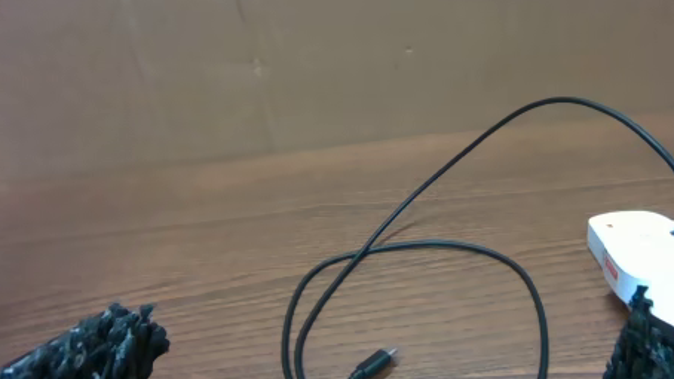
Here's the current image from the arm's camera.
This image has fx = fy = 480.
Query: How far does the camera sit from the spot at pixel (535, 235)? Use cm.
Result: 40.3 cm.
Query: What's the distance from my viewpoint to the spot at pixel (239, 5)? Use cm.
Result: It's 57.6 cm away.
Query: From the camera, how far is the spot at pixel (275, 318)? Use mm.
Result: Maybe 379 mm.
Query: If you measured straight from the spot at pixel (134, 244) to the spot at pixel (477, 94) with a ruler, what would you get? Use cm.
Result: Roughly 42.8 cm.
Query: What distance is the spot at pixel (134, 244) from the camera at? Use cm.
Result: The camera is 51.6 cm from the spot at pixel (134, 244).
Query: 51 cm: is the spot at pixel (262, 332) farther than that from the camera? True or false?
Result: false
